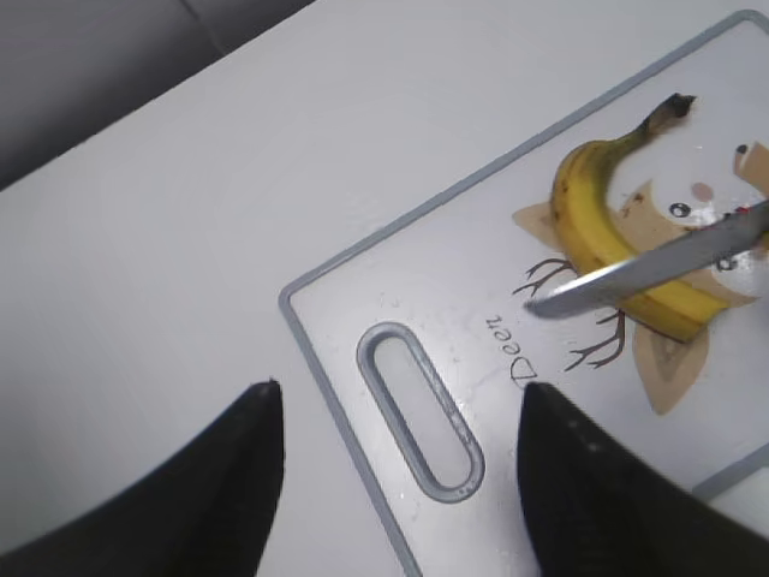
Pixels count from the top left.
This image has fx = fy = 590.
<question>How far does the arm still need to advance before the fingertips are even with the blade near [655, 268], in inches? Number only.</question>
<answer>7.9</answer>
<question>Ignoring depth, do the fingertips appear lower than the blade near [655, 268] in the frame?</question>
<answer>yes</answer>
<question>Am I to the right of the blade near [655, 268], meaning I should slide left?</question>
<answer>no</answer>
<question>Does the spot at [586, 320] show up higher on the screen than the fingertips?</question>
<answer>yes</answer>
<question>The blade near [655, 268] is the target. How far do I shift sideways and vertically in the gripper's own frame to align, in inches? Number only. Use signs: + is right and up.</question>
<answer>[5.6, -1.5]</answer>
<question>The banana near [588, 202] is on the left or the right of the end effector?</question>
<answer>right</answer>
